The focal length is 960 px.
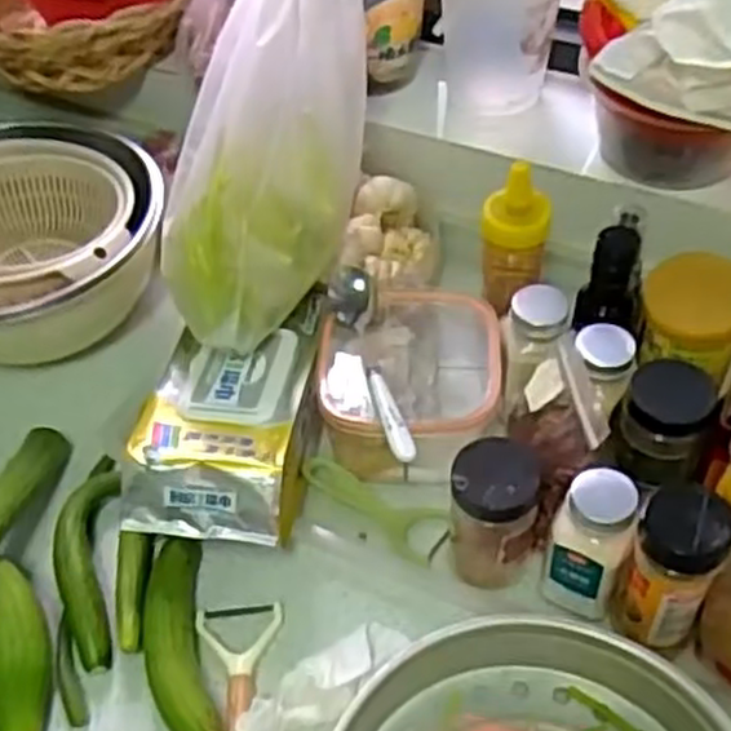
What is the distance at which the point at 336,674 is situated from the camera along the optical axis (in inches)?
24.68

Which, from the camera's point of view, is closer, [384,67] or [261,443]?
[261,443]

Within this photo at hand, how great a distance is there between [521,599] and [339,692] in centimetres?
15.0

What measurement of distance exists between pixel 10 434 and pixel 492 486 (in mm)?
438

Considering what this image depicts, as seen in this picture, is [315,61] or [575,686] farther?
[315,61]

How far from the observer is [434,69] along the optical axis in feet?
3.06

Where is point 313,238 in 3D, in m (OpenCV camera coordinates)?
(-0.040, -0.096, 0.729)

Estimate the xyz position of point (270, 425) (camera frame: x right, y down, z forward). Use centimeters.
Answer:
(-6.7, 4.3, 67.7)

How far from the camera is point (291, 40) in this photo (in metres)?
0.69

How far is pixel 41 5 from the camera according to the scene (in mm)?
923

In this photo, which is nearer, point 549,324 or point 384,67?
point 549,324

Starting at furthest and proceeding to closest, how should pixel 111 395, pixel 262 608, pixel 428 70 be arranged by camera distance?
pixel 428 70 > pixel 111 395 > pixel 262 608

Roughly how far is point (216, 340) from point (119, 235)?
171mm

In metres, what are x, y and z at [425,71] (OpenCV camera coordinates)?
(0.057, -0.281, 0.934)

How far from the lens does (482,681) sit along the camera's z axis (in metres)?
0.64

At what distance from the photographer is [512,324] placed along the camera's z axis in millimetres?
728

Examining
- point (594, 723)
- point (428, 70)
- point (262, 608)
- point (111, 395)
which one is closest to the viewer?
point (594, 723)

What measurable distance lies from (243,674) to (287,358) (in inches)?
9.28

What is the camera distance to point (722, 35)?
689 mm

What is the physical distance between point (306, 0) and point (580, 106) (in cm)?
31.4

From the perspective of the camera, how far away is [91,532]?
721 millimetres

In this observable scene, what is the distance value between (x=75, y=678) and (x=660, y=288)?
19.84 inches

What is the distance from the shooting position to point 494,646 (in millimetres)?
620
